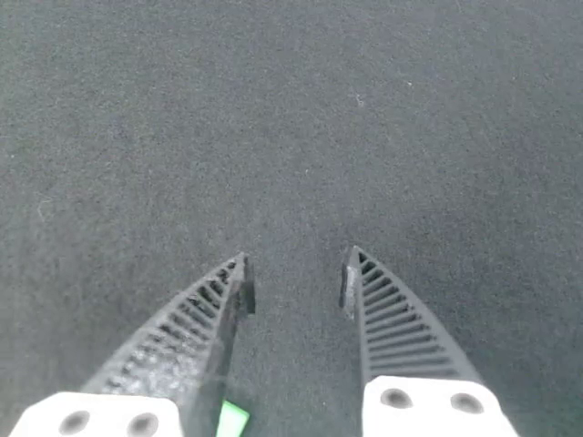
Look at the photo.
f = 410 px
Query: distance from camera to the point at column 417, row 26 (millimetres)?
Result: Close to 217 millimetres.
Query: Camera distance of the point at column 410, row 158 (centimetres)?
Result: I'd say 19.3 centimetres.
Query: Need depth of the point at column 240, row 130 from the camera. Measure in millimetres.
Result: I'd estimate 206 millimetres.
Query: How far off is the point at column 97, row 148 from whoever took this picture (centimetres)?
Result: Roughly 21.1 centimetres.
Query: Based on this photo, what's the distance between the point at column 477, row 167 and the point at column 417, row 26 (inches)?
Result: About 3.3 inches.
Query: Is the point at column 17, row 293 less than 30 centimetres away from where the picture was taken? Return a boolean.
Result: True
